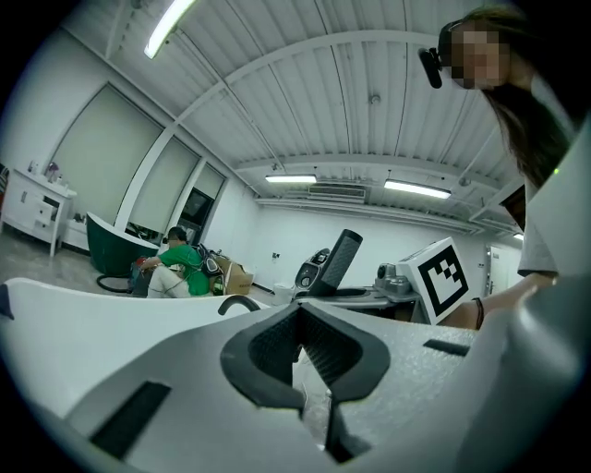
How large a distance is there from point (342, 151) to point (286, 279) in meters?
3.259

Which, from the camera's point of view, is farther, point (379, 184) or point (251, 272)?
point (251, 272)

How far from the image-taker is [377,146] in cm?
181.9

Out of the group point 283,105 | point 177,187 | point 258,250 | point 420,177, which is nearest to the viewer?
point 283,105

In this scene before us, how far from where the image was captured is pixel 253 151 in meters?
2.736

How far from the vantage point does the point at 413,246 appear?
284.6 cm

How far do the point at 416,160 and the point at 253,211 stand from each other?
4346 millimetres

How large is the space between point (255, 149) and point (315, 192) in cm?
169.2

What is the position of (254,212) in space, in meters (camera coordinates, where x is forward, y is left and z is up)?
(4.455, 1.406, 0.734)

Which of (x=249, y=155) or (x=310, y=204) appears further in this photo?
(x=310, y=204)

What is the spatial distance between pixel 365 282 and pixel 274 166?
129.02 inches

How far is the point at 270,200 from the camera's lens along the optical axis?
13.474 ft

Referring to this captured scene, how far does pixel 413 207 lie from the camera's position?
2892 mm

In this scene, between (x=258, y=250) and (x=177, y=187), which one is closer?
(x=177, y=187)

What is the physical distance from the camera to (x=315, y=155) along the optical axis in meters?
2.404

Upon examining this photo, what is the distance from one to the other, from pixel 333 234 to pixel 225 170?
332.2 cm

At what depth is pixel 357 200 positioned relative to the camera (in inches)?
116.97

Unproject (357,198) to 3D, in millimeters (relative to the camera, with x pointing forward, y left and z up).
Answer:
(2933, -1362, 832)

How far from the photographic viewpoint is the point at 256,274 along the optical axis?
404.2 cm

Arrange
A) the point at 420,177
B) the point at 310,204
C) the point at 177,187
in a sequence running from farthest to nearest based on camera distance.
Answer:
the point at 310,204 → the point at 177,187 → the point at 420,177

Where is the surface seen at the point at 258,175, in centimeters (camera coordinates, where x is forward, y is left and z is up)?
(361.1, 107.7, 163.8)

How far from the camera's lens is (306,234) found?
3.852 metres

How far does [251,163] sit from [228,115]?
1.250m
